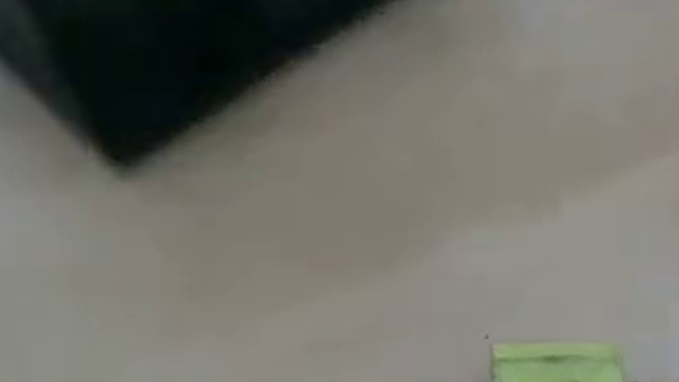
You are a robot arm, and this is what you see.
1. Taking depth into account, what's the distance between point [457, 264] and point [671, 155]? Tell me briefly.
~5.5 centimetres
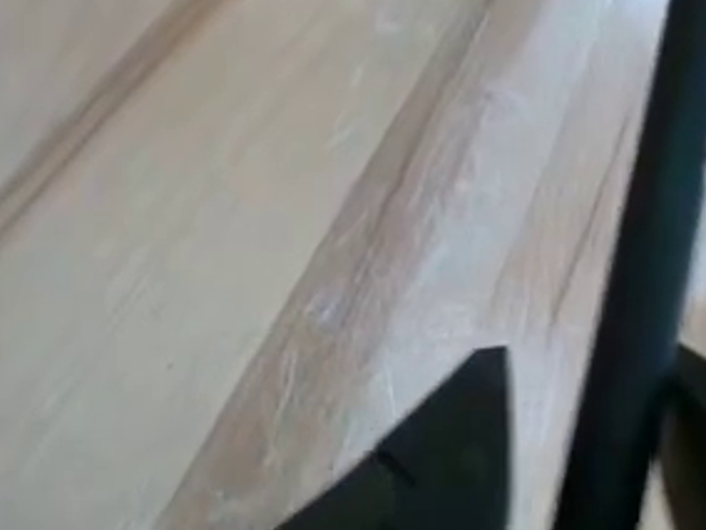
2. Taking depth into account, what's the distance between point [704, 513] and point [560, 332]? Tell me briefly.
~12.7 centimetres
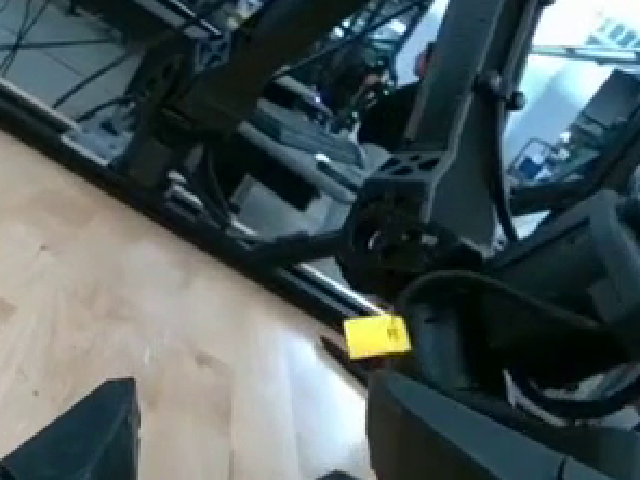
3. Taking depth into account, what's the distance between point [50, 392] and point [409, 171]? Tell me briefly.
~21.0 centimetres
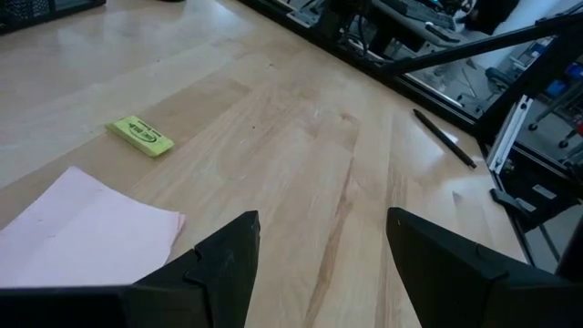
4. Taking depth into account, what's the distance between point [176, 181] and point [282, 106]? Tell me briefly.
~17.7 centimetres
